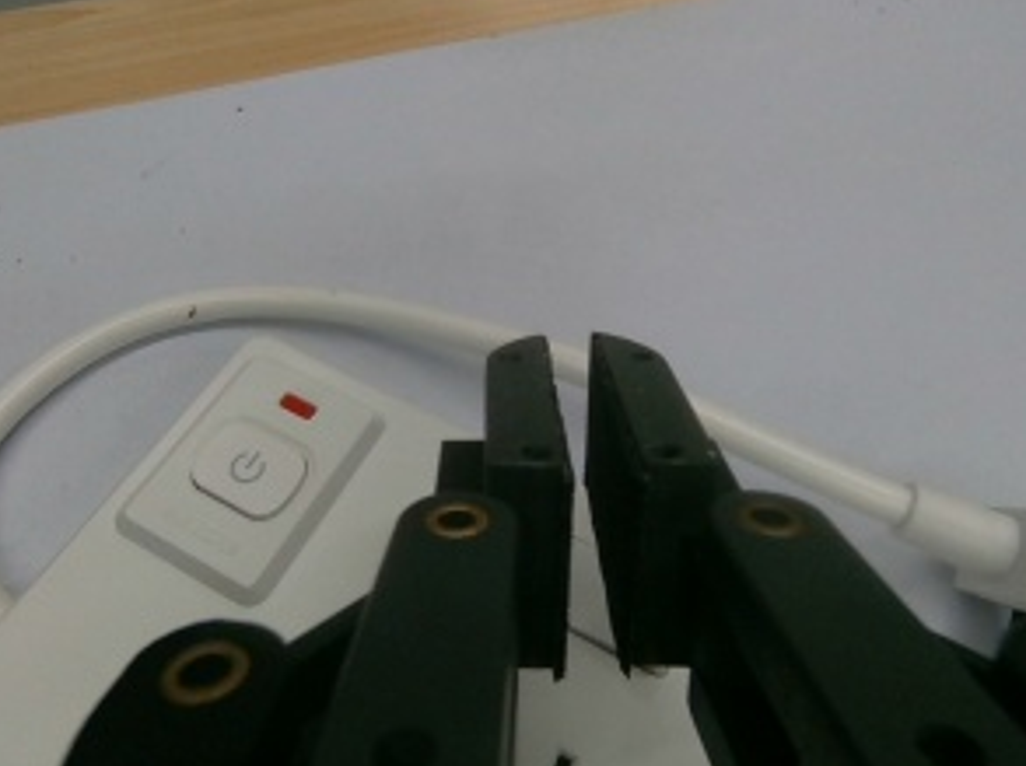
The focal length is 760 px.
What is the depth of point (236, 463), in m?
0.13
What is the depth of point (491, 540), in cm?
6.8
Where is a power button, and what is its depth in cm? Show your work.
Location: (250, 470)
Edges: (228, 506), (269, 432)
Size in pixels = √((269 - 228)² + (506 - 432)²) = 85 px
Physical size ≈ 1.4 cm
Distance = focal length · physical size / size in pixels = 760 · 1.4 / 85 = 12.5 cm
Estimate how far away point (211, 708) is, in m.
0.06
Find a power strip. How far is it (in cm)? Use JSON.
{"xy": [239, 529], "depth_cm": 12.1}
